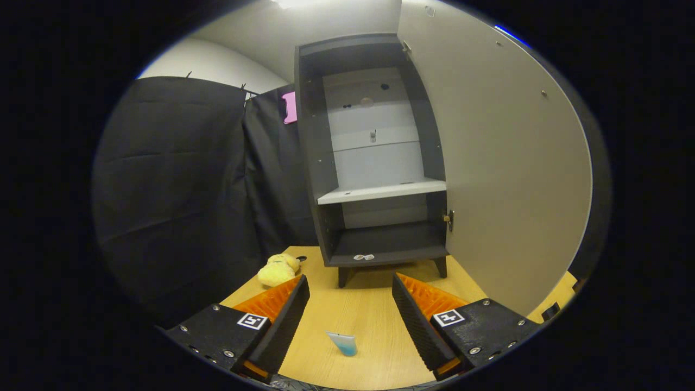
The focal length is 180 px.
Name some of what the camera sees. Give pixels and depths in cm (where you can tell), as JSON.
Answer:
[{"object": "yellow plush toy", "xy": [278, 270], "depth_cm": 47.9}, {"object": "dark cabinet", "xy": [374, 163], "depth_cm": 66.0}, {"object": "small blue tube", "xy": [343, 342]}, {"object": "white shelf", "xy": [380, 191], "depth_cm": 42.7}, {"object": "wooden table", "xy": [369, 309], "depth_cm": 35.6}]

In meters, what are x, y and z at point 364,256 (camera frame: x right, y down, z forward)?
(0.032, 0.161, 0.443)

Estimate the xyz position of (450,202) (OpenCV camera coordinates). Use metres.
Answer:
(0.226, 0.001, 0.366)

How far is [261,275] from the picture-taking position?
465 mm

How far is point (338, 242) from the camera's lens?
0.557 metres

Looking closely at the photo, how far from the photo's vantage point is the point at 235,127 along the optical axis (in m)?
1.009

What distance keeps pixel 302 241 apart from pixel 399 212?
64.8 cm

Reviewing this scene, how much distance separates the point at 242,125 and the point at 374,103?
3.502 ft

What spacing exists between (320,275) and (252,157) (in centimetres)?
98.2

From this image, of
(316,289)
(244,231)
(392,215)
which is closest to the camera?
(316,289)

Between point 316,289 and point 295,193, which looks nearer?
point 316,289

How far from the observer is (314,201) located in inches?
16.52

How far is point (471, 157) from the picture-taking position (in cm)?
24.6

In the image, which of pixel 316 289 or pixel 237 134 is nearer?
pixel 316 289

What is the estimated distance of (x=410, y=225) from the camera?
610 millimetres

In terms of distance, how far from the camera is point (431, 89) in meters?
0.308

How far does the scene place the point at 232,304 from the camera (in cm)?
37.1

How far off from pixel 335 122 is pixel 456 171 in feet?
1.736
